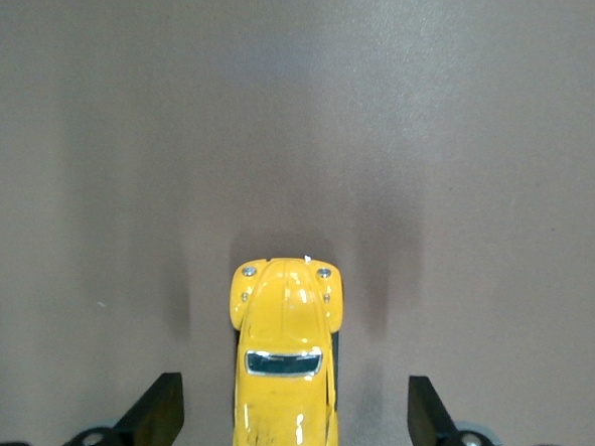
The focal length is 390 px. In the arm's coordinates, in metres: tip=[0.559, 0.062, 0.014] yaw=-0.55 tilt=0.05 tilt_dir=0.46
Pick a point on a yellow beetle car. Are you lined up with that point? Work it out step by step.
Yellow beetle car: pixel (287, 300)
Going straight down, the gripper lands at: (299, 383)
Gap right in the picture ≈ -0.002 m
Gap up in the picture ≈ 0.038 m
Picture right, in the arm's axes = (cos(yaw), sin(yaw)) = (cos(-0.55), sin(-0.55)) = (0.853, -0.523)
Picture up, in the arm's axes = (-sin(yaw), cos(yaw)) = (0.523, 0.853)
Move = gap right * picture right + gap up * picture up = -0.002 * (0.853, -0.523) + 0.038 * (0.523, 0.853) = (0.018, 0.033) m
New position = tip + move = (0.559, 0.062) + (0.018, 0.033) = (0.577, 0.095) m
Length of the move = sqrt(0.018^2 + 0.033^2) = 0.038 m
Lined up (within 0.02 m)? 0.038 >= 0.02, so no
